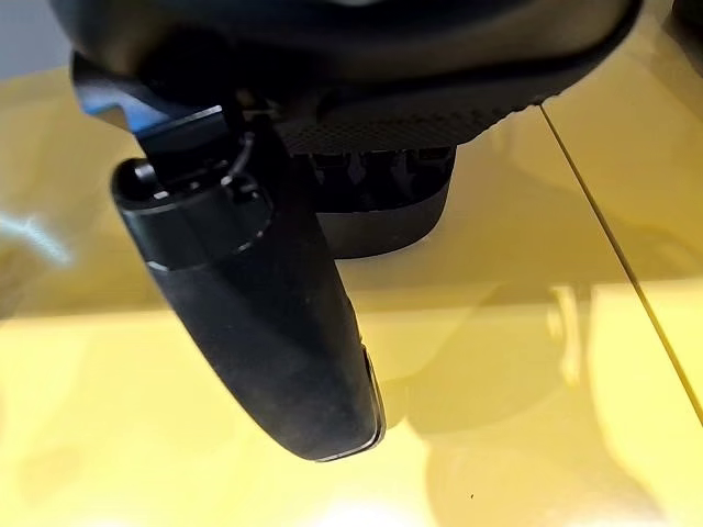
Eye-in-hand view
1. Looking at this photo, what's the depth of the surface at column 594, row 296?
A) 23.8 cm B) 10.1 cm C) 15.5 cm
C)
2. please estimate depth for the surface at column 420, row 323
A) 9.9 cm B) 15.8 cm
B)
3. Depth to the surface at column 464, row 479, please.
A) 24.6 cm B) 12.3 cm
B)
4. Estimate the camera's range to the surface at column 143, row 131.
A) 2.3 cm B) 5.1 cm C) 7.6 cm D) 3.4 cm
B)
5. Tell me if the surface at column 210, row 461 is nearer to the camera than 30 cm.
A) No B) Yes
B)
